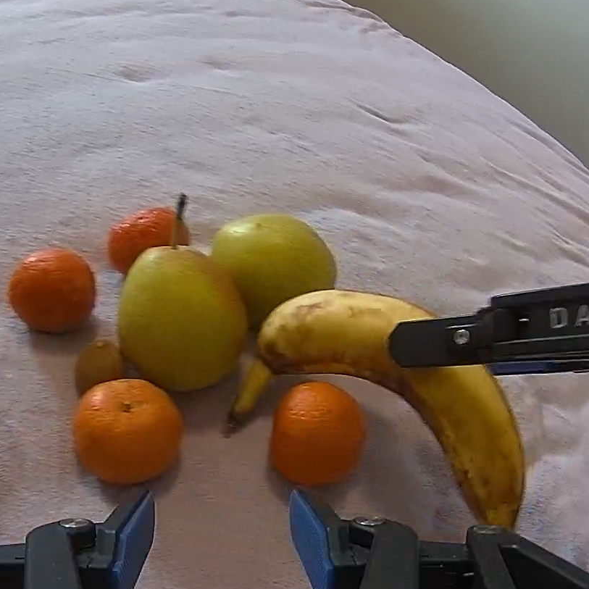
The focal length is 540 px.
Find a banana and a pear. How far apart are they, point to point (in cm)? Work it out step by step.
Banana: at (329, 329), depth ~ 22.2 cm
Pear: at (180, 310), depth ~ 24.0 cm
Difference across the image ~ 6.4 cm
Depth difference = 24.0 - 22.2 = 1.8 cm
Straight-line distance = sqrt(difference across the image**2 + depth difference**2) = sqrt(6.4**2 + 1.8**2) = 6.6 cm
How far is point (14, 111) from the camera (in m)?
0.392
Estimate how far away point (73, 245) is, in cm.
31.1
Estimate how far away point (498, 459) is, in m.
0.184
